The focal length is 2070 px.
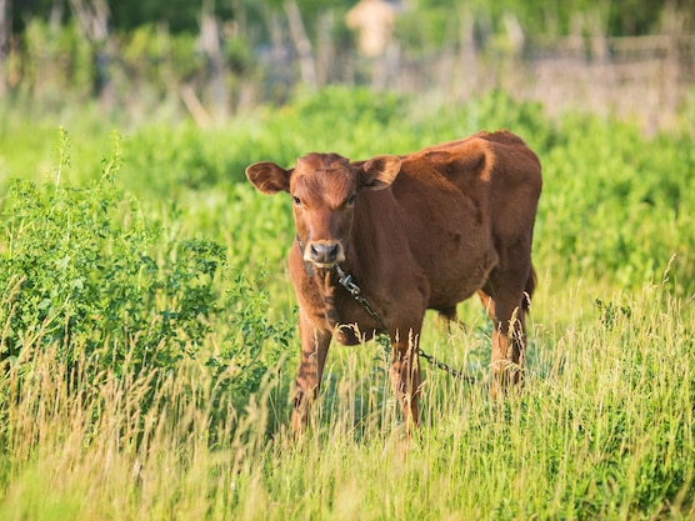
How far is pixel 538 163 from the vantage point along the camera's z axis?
15.6m

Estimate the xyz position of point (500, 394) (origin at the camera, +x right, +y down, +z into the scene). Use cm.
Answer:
(86, 76, 1169)

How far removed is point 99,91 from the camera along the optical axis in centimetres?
5195

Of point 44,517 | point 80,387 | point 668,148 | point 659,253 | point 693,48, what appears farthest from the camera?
point 693,48

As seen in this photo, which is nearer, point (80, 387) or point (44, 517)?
point (44, 517)

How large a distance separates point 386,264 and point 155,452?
2.76 meters

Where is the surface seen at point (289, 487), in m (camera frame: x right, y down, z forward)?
(-0.29, 1.12, 10.17)

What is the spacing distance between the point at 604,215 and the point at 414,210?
8840 millimetres

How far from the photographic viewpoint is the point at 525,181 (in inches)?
595

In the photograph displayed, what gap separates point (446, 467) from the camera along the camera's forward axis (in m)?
10.9

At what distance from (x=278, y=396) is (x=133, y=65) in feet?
132

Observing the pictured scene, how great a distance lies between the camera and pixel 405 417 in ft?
42.0

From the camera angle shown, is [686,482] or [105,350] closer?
[686,482]

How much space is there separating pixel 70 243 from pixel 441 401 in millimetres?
3214

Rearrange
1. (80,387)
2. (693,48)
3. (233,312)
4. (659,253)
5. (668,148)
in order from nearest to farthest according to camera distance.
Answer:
(80,387), (233,312), (659,253), (668,148), (693,48)

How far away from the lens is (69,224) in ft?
39.1

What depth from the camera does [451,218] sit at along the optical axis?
45.5 feet

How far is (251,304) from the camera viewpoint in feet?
41.3

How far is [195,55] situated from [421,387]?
1694 inches

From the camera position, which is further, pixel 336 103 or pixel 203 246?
pixel 336 103

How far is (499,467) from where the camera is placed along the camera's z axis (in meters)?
10.4

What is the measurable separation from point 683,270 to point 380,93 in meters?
21.6

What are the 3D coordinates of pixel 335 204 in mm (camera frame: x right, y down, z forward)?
(-68, -320, 11781)
